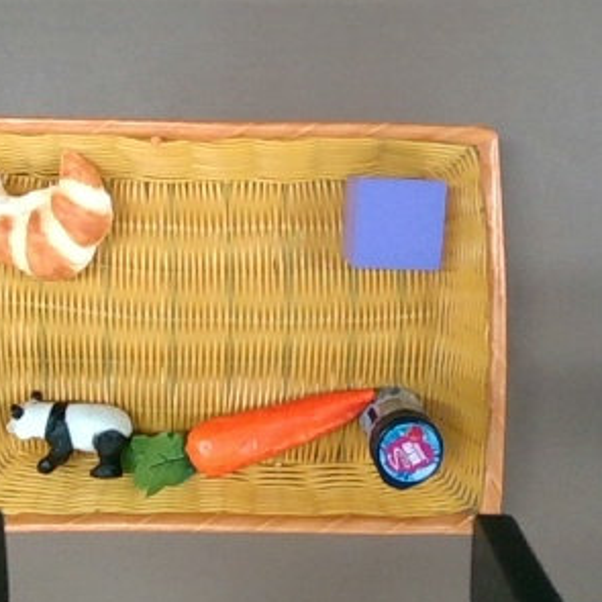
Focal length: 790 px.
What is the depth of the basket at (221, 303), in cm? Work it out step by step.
Physical size ~ 27.7 cm
Edges: (207, 526), (210, 124)
Apparent size = sqrt((210 - 207)**2 + (526 - 124)**2) = 402 px
Distance = focal length * physical size / apparent size = 790 * 27.7 / 402 = 54.4 cm
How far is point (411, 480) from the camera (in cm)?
52.4
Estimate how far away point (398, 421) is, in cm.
52.7
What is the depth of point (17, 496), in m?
0.565
